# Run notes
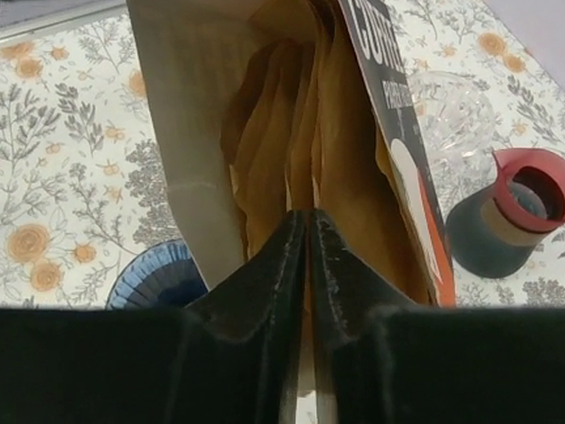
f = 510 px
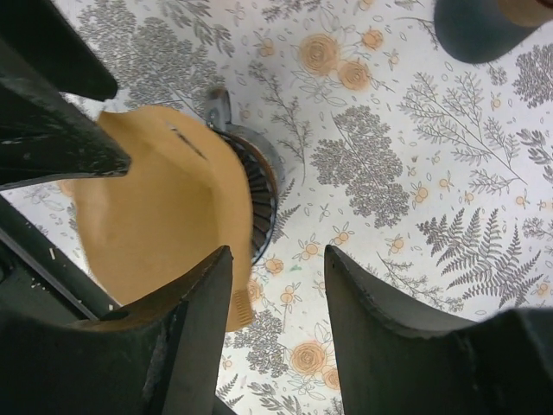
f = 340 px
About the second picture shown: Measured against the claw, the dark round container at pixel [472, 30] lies right.
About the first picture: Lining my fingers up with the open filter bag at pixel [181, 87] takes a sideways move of 0.041 meters left.
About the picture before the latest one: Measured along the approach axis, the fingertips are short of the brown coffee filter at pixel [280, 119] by 0.044 meters.
